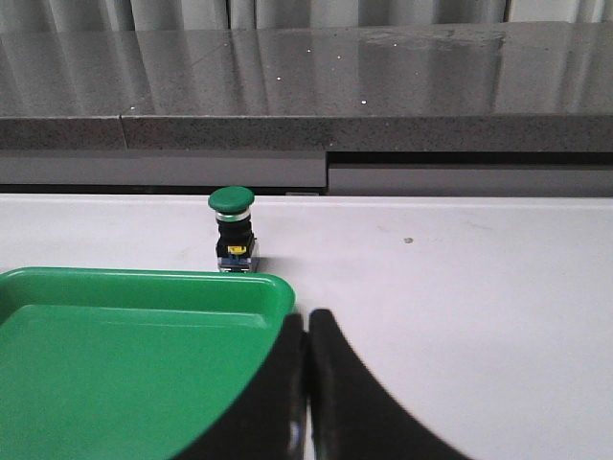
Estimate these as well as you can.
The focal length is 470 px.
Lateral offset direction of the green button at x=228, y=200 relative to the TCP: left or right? left
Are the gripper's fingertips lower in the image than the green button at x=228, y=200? yes
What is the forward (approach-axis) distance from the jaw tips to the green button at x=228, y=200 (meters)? 0.268
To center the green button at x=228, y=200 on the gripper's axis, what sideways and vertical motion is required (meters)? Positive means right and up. (-0.066, -0.050)
